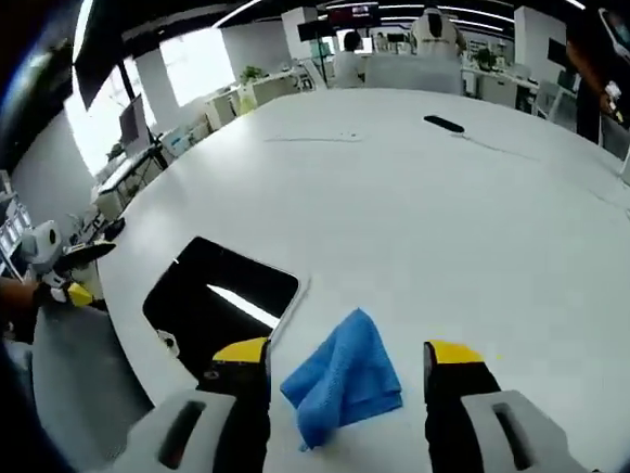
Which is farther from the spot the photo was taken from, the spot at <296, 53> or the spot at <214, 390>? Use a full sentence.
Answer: Between the spot at <214, 390> and the spot at <296, 53>, the one that lies farther from the camera is the spot at <296, 53>.
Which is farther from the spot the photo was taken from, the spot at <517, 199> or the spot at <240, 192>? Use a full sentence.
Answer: Between the spot at <240, 192> and the spot at <517, 199>, the one that lies farther from the camera is the spot at <240, 192>.
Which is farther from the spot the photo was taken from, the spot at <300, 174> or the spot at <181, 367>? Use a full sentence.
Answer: Between the spot at <181, 367> and the spot at <300, 174>, the one that lies farther from the camera is the spot at <300, 174>.
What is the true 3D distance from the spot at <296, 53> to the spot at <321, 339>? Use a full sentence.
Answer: The spot at <296, 53> and the spot at <321, 339> sit about 5.875 m from each other.
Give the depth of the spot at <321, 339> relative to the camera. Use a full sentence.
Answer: The photo places the spot at <321, 339> at a depth of 0.196 m.
